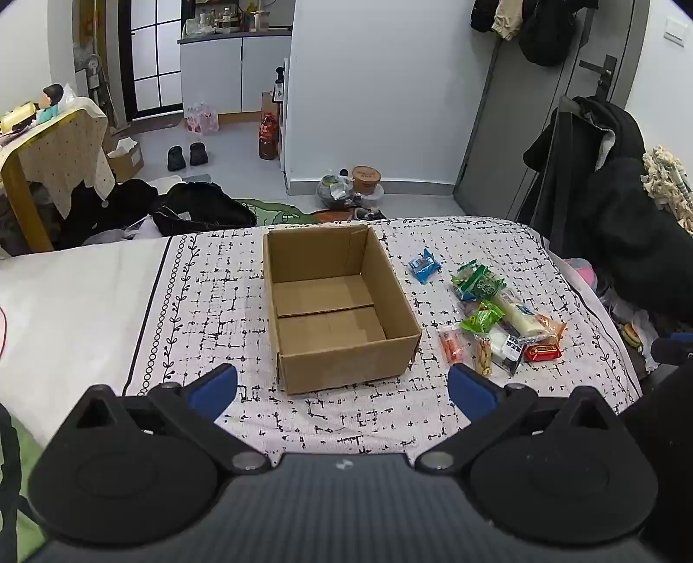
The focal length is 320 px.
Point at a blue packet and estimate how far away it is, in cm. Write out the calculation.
Pixel: (425, 265)
Edge pixels: (413, 276), (433, 258)
Apparent span = √((433 - 413)² + (276 - 258)²) = 27 px
Real span ≈ 4.6 cm
Depth = focal length · real span / apparent span = 320 · 4.6 / 27 = 54.5 cm
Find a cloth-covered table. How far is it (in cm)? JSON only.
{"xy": [217, 329], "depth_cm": 42.5}
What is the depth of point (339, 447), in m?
0.331
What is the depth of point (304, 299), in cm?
47.8
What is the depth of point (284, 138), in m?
1.445
